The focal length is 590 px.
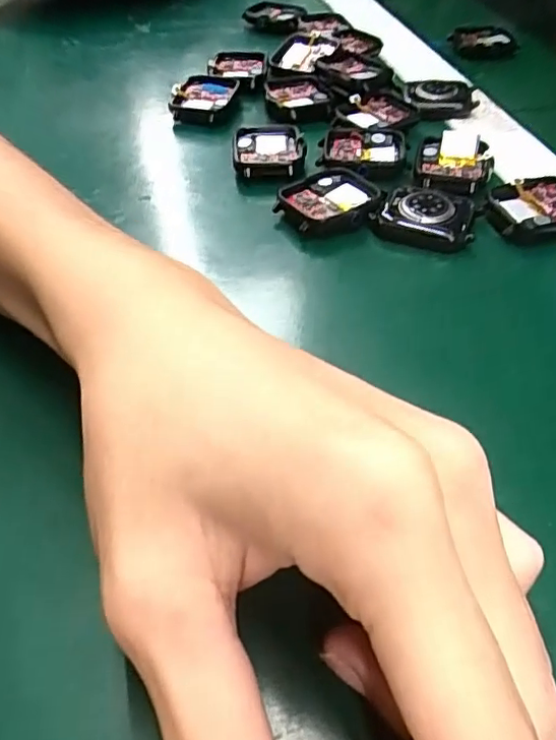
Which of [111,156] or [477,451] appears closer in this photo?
[477,451]

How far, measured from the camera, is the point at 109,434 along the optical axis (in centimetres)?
13.1

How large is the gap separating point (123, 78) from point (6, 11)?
0.22 m

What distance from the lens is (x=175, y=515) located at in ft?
0.39

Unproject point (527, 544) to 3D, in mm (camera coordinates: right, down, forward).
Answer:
(63, 44, 148)

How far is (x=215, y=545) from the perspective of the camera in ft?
0.38

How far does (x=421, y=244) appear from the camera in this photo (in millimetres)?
269

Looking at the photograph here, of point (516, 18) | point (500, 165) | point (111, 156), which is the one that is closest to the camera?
point (500, 165)

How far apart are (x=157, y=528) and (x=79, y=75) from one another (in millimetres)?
404

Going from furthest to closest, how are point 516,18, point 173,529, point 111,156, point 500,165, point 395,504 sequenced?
point 516,18
point 111,156
point 500,165
point 173,529
point 395,504

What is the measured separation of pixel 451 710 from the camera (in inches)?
3.72

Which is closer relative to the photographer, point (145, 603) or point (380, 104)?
point (145, 603)

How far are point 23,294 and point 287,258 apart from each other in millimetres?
138

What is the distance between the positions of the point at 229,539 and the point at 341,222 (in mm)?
190

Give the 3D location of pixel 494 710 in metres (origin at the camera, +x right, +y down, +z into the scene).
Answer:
(0.035, 0.055, 0.094)

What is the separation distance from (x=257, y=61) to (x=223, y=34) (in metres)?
0.10

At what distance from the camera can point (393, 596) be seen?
0.10m

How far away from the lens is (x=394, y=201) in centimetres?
27.8

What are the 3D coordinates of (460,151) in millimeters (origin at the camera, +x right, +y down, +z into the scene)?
(96, -114, 310)

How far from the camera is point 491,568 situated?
4.45 inches

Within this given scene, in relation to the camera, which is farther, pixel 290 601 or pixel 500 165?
pixel 500 165

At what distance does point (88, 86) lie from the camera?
0.41m

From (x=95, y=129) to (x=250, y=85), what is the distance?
100 mm
